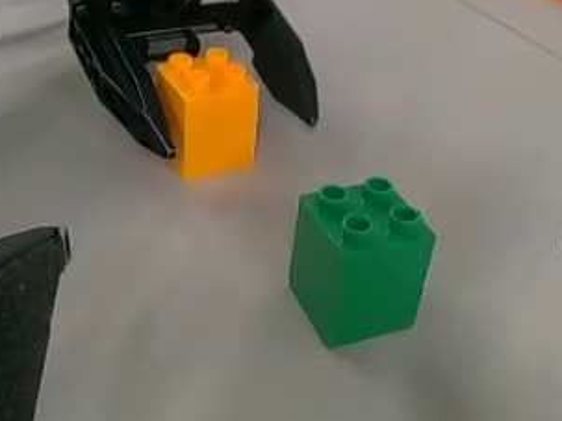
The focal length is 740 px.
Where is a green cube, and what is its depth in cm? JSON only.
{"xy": [362, 251], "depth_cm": 21.5}
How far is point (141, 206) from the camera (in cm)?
27.9
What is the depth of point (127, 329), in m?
0.228
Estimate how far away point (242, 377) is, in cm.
21.8
